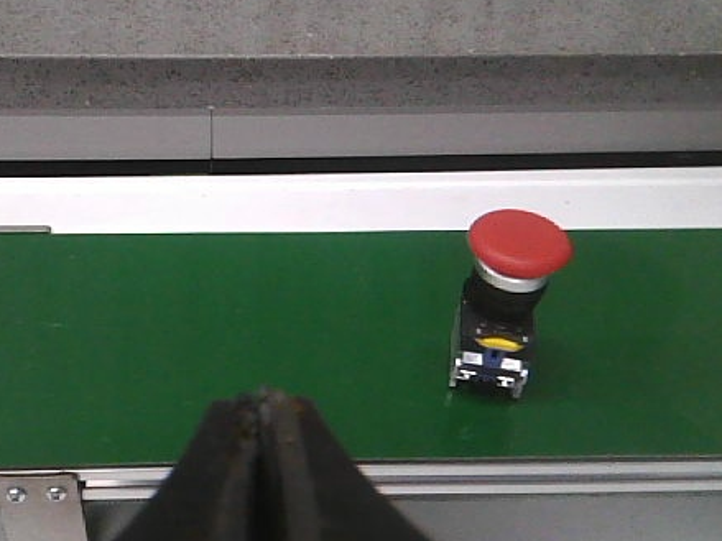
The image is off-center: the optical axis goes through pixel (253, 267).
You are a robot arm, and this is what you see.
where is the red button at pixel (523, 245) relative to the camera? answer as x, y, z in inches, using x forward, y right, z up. (12.8, 4.3, 0.3)
